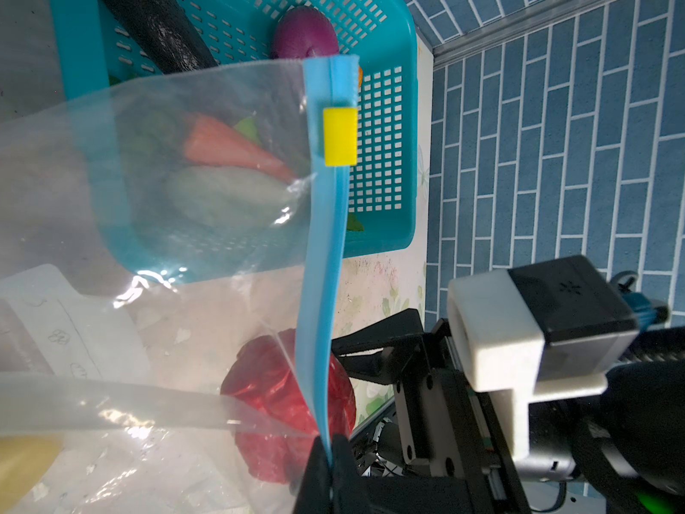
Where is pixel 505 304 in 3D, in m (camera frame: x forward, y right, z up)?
(0.093, 0.052, -0.015)

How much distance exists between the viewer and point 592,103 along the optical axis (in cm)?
60.5

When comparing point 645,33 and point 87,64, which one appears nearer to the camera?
point 87,64

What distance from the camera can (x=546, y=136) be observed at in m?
0.648

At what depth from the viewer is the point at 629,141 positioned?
575 mm

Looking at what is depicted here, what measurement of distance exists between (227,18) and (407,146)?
23.8 cm

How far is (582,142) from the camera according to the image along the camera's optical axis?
2.014 ft

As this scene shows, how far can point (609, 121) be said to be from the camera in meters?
0.591

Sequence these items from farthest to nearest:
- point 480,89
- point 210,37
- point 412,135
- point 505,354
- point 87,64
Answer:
point 480,89, point 412,135, point 210,37, point 87,64, point 505,354

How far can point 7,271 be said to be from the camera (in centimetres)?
16.1

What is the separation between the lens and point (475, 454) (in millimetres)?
121

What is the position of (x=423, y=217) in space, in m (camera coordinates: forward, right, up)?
(0.712, 0.193, 0.084)

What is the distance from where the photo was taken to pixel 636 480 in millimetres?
120

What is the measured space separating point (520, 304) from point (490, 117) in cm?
75.0

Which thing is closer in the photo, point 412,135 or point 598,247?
point 412,135

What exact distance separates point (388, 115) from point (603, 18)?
0.516m

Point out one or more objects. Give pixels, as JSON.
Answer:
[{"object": "zip-top bag", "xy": [195, 200]}]

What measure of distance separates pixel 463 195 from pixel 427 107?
8.53 inches
